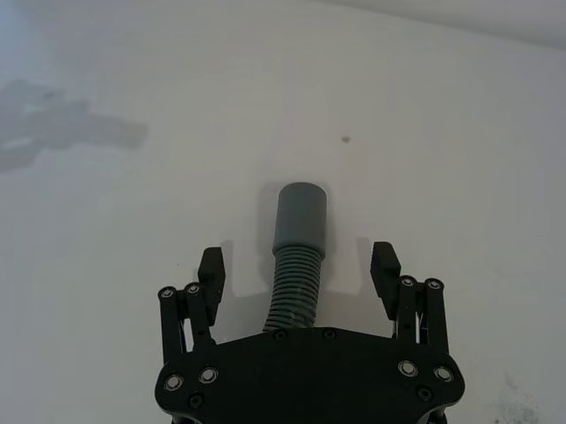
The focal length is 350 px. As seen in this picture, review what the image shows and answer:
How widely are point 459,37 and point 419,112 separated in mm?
92

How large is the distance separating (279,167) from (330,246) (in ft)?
0.21

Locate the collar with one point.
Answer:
[300, 208]

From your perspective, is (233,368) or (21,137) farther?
(21,137)

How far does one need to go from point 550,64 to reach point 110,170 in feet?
1.08

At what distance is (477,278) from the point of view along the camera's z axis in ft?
0.61

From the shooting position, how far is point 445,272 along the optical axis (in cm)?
18.9

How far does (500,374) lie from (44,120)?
0.35 m

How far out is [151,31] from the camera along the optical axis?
32.3cm

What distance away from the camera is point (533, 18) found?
0.27 meters

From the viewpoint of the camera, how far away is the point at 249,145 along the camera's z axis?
24.4cm

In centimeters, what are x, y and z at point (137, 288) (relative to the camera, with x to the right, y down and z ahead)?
(-8.5, 4.4, 19.9)

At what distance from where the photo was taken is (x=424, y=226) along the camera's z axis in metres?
0.20

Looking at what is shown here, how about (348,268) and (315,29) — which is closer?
(348,268)

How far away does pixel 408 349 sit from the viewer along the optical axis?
0.11 metres

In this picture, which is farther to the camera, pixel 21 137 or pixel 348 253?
pixel 21 137

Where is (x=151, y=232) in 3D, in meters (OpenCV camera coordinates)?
(-0.083, 0.013, 0.216)

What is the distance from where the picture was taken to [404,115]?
24.3 centimetres
